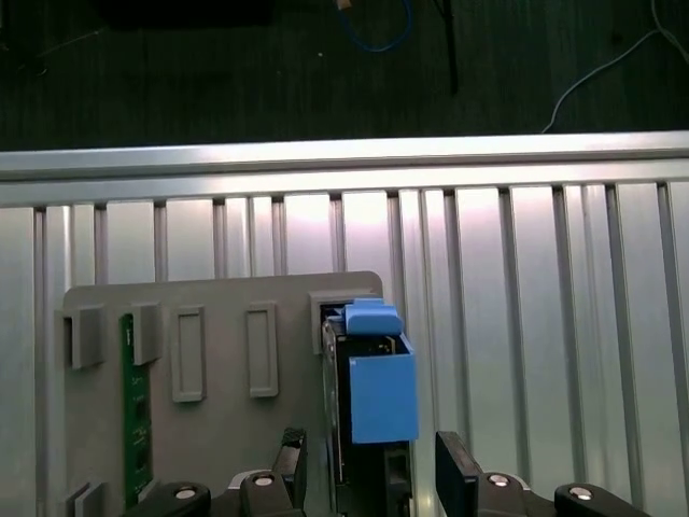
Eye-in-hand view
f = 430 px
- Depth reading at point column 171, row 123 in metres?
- ~1.11 m
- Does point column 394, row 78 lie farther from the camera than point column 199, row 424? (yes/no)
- yes
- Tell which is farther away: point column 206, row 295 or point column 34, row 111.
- point column 34, row 111
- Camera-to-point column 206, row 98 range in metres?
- ~1.12 m
